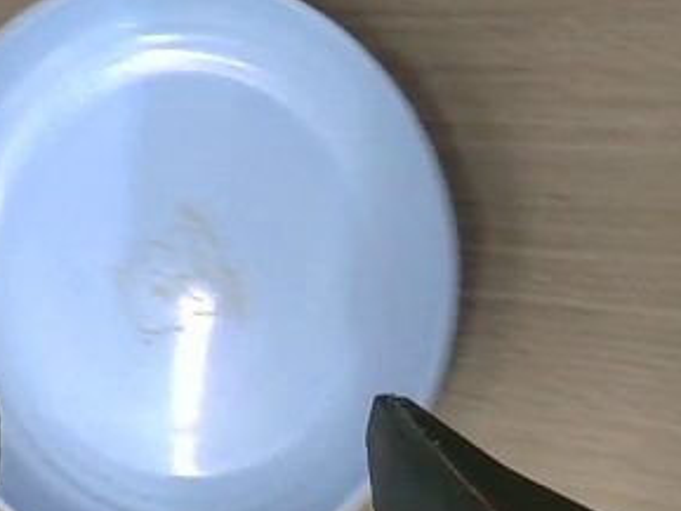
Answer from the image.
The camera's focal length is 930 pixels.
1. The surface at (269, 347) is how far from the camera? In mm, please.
301
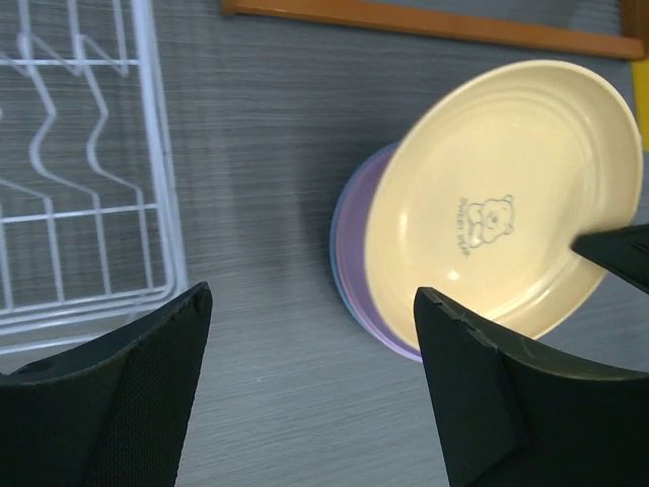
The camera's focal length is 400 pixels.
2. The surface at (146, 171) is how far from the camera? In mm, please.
316
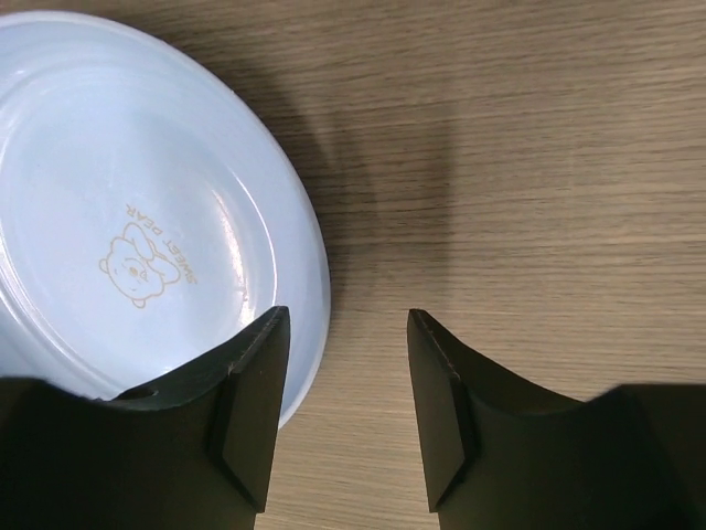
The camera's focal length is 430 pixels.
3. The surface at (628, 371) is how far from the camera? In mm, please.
169
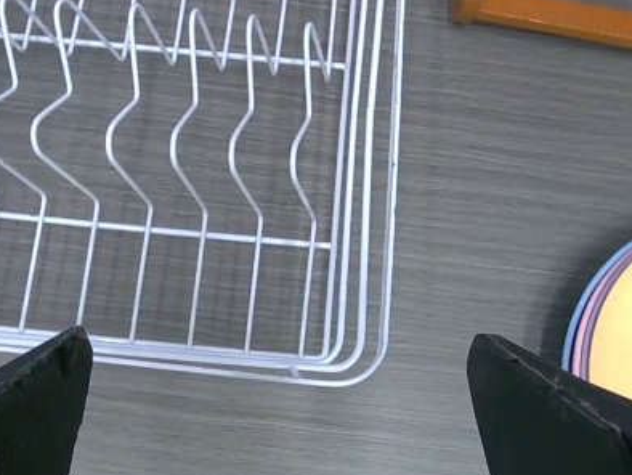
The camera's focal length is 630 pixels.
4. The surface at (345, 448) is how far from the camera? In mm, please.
341
